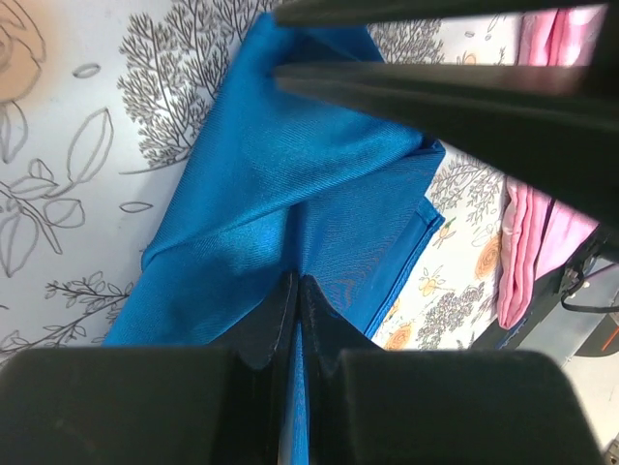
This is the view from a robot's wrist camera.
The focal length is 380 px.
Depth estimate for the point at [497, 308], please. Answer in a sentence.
Seen from the camera, the point at [497, 308] lies at a depth of 345 millimetres.
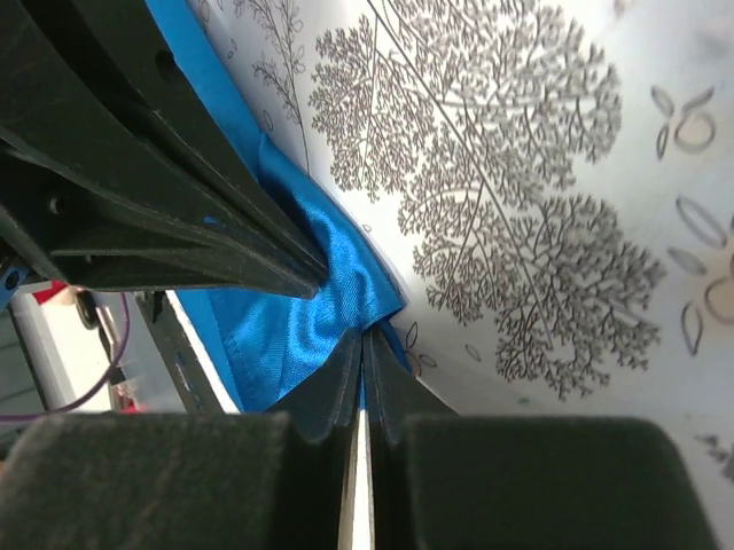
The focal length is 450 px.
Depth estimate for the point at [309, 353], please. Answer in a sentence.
Seen from the camera, the point at [309, 353] lies at a depth of 175 millimetres.
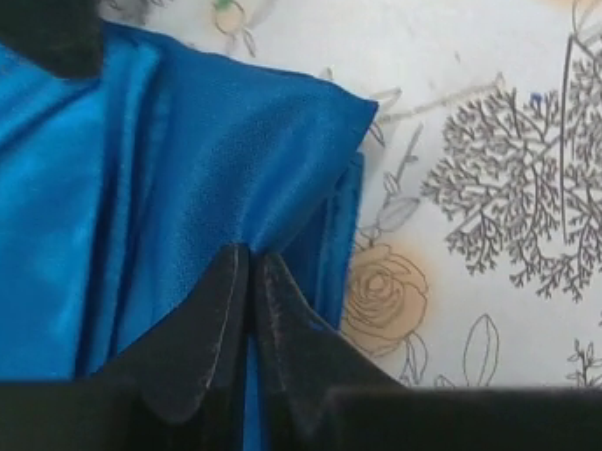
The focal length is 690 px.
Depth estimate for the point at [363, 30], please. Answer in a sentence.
Seen from the camera, the point at [363, 30] lies at a depth of 169 millimetres.
